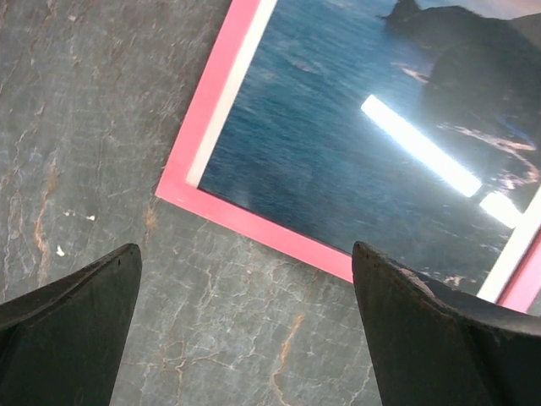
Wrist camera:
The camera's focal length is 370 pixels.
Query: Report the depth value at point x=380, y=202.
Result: Measured from the camera, point x=380, y=202 is 33.1cm away.
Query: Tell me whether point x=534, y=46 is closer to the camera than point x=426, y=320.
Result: no
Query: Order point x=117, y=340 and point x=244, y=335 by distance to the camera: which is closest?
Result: Of point x=117, y=340 and point x=244, y=335, the one in front from the camera's view is point x=117, y=340.
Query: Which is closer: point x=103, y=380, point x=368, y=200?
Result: Between point x=103, y=380 and point x=368, y=200, the one closer to the camera is point x=103, y=380.
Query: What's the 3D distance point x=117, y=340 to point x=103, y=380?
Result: The straight-line distance between point x=117, y=340 and point x=103, y=380 is 1.3cm.
